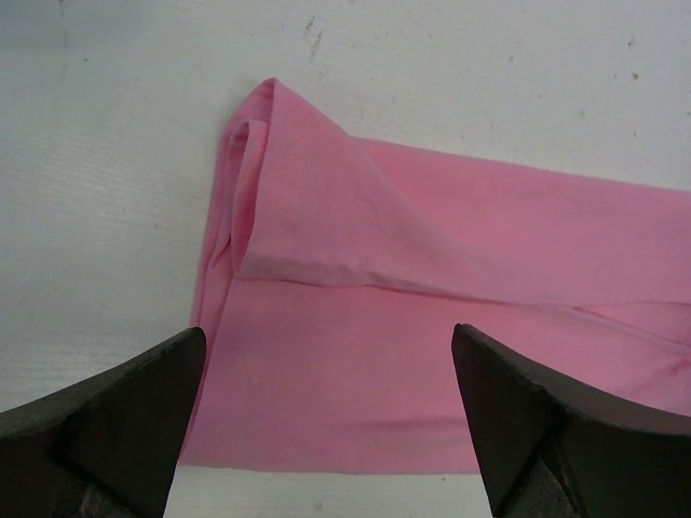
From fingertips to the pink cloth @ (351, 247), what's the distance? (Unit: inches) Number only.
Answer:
3.3
